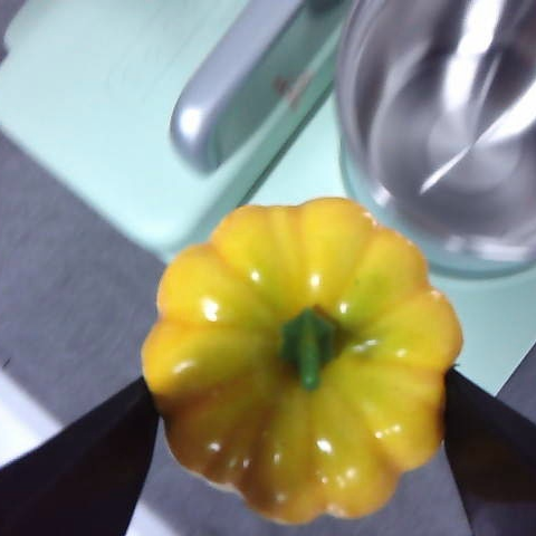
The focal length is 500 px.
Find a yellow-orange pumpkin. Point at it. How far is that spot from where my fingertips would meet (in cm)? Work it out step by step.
Where the fingertips would meet: pixel (300, 387), depth: about 12.3 cm
Yellow-orange pumpkin: pixel (302, 352), depth: about 9.9 cm
Ahead = object depth - fingertip depth = 9.9 - 12.3 = -2.4 cm
Right of the fingertips: about 0.0 cm
Down from the fingertips: about -1.3 cm
Distance = sqrt(ahead^2 + right^2 + down^2) = sqrt((-2.4)^2 + 0.0^2 + (-1.3)^2) = 2.7 cm
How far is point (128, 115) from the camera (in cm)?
29.2
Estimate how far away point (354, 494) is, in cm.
9.5
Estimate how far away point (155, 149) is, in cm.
28.7
